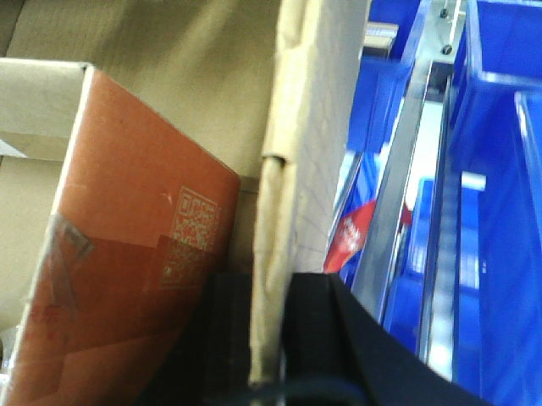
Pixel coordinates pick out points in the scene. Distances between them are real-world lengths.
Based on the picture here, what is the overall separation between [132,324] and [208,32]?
0.807ft

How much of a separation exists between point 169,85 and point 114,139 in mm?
206

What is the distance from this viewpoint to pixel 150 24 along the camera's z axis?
326 millimetres

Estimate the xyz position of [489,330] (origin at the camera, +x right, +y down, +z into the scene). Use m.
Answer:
(0.227, 0.146, 0.439)

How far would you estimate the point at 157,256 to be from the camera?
0.441ft

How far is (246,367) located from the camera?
0.078 metres

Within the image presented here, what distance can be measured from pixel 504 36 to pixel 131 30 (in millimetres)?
767

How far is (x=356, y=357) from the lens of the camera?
7.7 centimetres

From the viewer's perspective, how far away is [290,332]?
0.089 m

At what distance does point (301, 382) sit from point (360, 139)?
0.709 m

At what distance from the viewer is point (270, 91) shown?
0.307 m

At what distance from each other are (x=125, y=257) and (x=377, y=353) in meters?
0.070

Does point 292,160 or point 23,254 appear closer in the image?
point 292,160

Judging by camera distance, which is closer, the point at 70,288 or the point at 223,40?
the point at 70,288

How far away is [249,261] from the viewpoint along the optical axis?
0.800 feet

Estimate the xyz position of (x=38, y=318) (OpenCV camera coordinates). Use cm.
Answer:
(-5.2, 2.9, 9.4)

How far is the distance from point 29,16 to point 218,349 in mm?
356

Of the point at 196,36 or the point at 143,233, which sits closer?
the point at 143,233

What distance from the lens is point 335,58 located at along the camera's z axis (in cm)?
12.9

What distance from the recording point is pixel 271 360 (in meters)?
0.082

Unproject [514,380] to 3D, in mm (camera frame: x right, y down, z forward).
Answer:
(208, 163, 360)

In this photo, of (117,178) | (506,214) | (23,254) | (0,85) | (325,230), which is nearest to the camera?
(117,178)

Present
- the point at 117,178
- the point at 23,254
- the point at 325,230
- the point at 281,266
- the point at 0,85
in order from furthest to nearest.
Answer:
the point at 23,254 > the point at 325,230 > the point at 0,85 > the point at 117,178 > the point at 281,266
